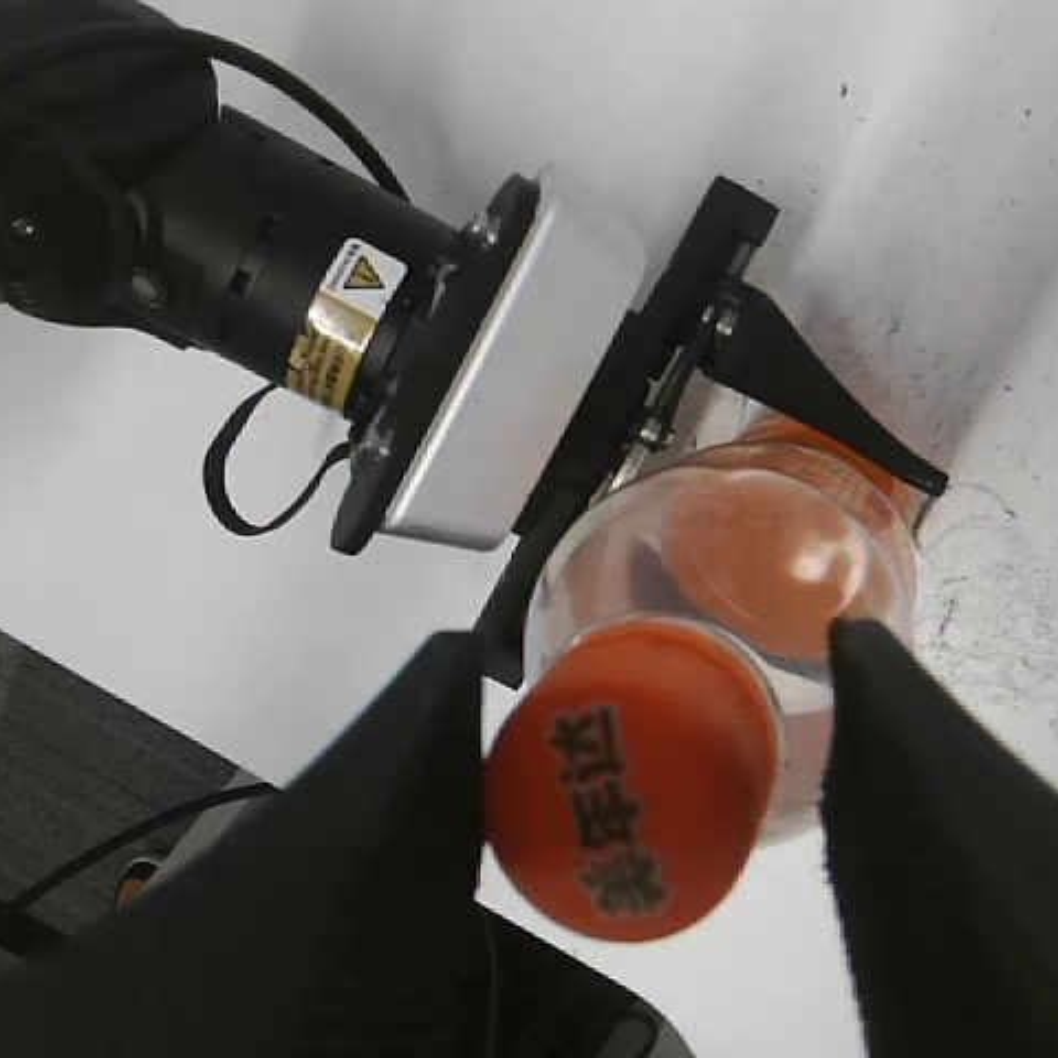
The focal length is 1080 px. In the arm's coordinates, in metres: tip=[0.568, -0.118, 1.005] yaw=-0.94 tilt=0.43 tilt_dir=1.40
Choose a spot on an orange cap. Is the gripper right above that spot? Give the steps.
Orange cap: at (629, 805)
Going straight down, the gripper lands at: (656, 716)
Gap right in the picture ~ 0.003 m
Gap up in the picture ~ -0.001 m
Picture right, in the arm's axes = (cos(yaw), sin(yaw)) = (cos(-0.94), sin(-0.94)) = (0.590, -0.808)
Picture up, in the arm's axes = (-sin(yaw), cos(yaw)) = (0.808, 0.590)
Move = gap right * picture right + gap up * picture up = 0.003 * (0.590, -0.808) + (-0.001) * (0.808, 0.590) = (0.001, -0.003) m
Goal = tip + move = (0.568, -0.118) + (0.001, -0.003) = (0.569, -0.121) m
Length of the move = sqrt(0.001**2 + (-0.003)**2) = 0.003 m
Lined up (within 0.02 m)? 0.003 < 0.02, so yes
